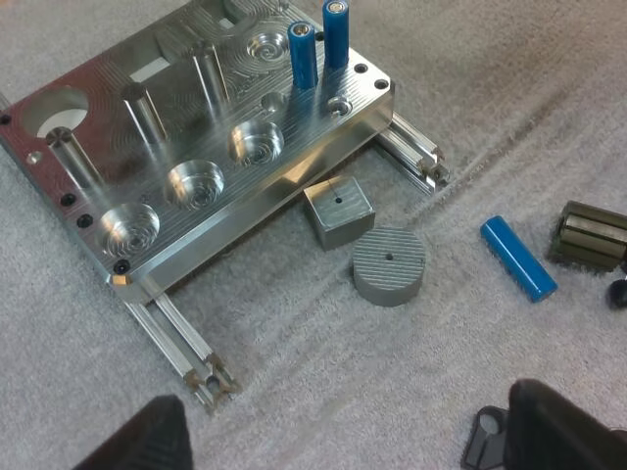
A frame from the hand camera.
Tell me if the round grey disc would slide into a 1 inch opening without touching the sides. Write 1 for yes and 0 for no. 0
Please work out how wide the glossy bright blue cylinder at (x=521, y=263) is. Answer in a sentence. To fit around the glossy bright blue cylinder at (x=521, y=263), the fingers should spread 0.7 inches.
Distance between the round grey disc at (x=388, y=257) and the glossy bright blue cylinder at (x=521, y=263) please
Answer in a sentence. The glossy bright blue cylinder at (x=521, y=263) lies at a distance from the round grey disc at (x=388, y=257) of about 3.6 inches.
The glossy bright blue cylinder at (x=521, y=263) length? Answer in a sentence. The real-world length of the glossy bright blue cylinder at (x=521, y=263) comes to approximately 2.6 inches.
